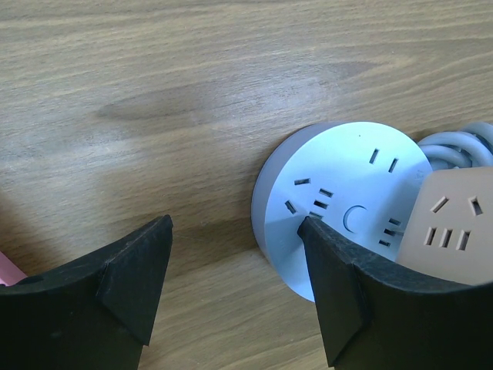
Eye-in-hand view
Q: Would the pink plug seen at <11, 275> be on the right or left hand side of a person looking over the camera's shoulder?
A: left
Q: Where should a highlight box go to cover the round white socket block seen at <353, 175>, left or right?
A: right
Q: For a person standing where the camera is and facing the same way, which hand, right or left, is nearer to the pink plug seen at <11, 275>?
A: left
